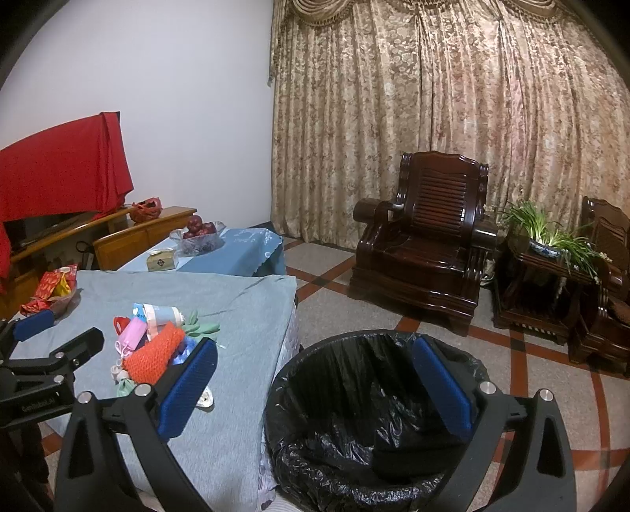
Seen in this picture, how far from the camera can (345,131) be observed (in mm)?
2037

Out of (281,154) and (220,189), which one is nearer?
(220,189)

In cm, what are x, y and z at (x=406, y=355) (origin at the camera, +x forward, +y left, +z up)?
(41.9, -17.4, -16.6)

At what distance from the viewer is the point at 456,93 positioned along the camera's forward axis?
4.251ft

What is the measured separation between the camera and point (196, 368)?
0.090 metres

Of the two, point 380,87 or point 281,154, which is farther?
point 281,154

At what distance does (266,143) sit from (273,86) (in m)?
0.780

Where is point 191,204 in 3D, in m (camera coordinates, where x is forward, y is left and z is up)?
(1.962, 1.142, 0.587)

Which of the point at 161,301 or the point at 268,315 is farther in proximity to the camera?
the point at 161,301

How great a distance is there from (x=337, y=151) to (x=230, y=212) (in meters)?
1.252

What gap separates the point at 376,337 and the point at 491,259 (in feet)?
5.536

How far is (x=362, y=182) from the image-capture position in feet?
7.034

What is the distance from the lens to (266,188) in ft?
8.845

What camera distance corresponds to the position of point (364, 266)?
144.6 cm

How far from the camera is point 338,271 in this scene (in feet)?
6.426

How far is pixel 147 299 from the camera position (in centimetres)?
59.9

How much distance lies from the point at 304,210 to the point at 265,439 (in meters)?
2.461

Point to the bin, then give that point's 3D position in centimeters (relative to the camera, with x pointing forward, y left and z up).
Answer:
(374, 414), at (40.1, -11.6, -28.4)
